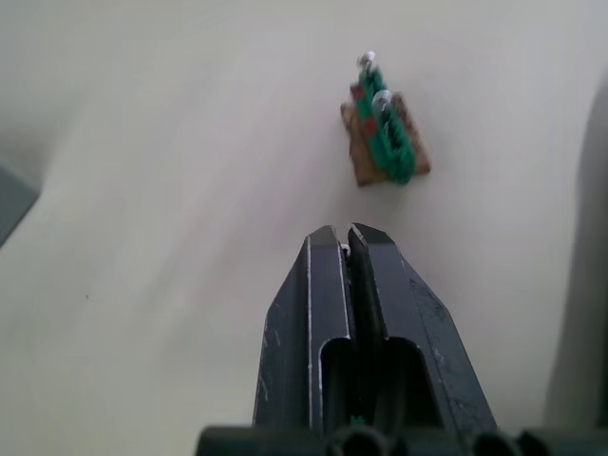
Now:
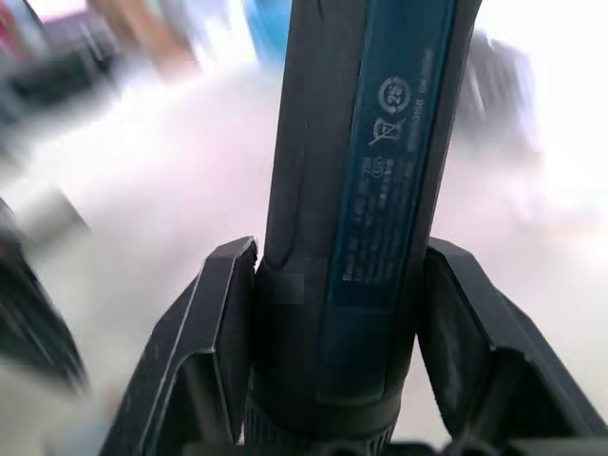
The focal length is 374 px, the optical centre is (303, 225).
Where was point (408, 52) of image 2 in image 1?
moved
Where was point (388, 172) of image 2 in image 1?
moved
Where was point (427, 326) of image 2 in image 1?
on the gripper
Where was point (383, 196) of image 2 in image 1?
moved
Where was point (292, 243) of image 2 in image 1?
moved
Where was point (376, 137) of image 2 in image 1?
moved
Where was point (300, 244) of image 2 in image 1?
moved
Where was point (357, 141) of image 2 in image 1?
moved
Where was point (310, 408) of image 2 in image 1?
moved
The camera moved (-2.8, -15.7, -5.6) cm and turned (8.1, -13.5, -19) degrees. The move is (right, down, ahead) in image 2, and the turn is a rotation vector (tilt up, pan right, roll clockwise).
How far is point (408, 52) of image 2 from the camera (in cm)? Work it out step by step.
Same point in image 1: it moved, so can't triangulate
Estimated depth ≈ 6.2 cm
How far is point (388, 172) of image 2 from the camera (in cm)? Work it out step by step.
Same point in image 1: it moved, so can't triangulate
Estimated depth ≈ 6.5 cm
